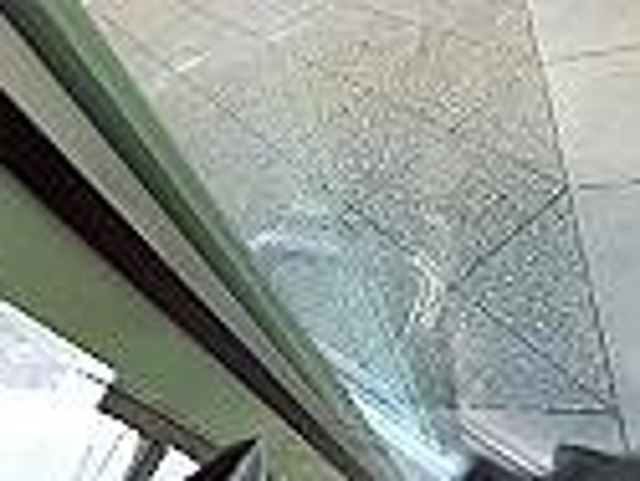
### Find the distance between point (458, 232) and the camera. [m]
about 1.306 m

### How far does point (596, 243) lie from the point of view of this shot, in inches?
about 45.2 in

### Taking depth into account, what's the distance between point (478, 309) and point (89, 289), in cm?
about 108.8 cm

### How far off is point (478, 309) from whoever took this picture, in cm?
about 115.6 cm

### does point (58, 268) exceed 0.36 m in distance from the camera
no

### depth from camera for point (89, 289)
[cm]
about 20.4 cm

